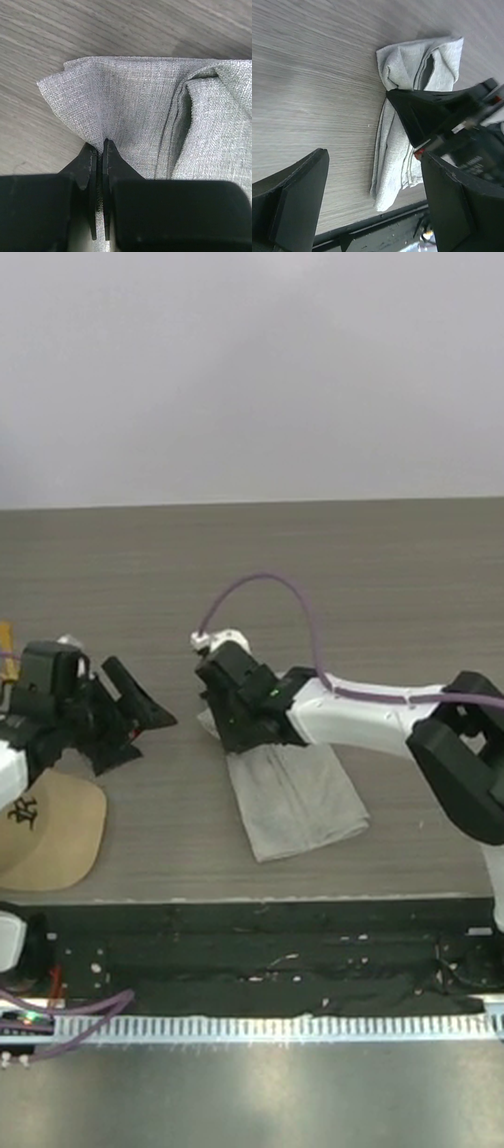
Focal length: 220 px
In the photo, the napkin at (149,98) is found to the right of the gripper.
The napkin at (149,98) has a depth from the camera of 13 centimetres.
